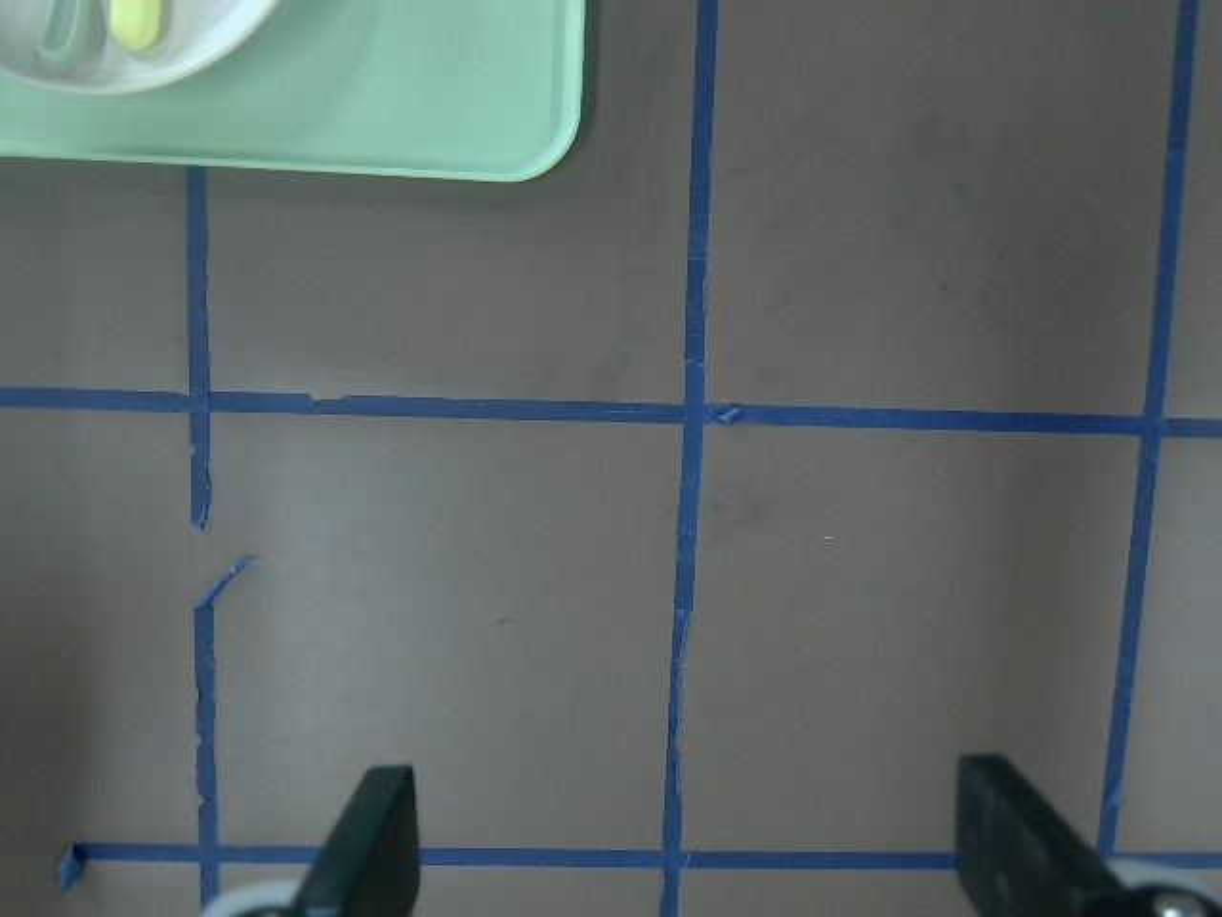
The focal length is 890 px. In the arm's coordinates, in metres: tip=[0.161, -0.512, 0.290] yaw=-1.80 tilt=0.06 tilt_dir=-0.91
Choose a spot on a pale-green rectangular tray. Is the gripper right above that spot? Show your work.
Pale-green rectangular tray: at (375, 86)
Spot straight below the gripper: (621, 544)
Offset right in the picture: about -0.111 m
Offset up in the picture: about 0.222 m
Picture right, in the arm's axes = (cos(yaw), sin(yaw)) = (cos(-1.80), sin(-1.80)) = (-0.227, -0.974)
Picture up, in the arm's axes = (-sin(yaw), cos(yaw)) = (0.974, -0.227)
Move = offset right * picture right + offset up * picture up = -0.111 * (-0.227, -0.974) + 0.222 * (0.974, -0.227) = (0.241, 0.058) m
Goal = tip + move = (0.161, -0.512) + (0.241, 0.058) = (0.402, -0.454) m
Length of the move = sqrt(0.241^2 + 0.058^2) = 0.248 m
Lined up (within 0.02 m)? 0.248 >= 0.02, so no
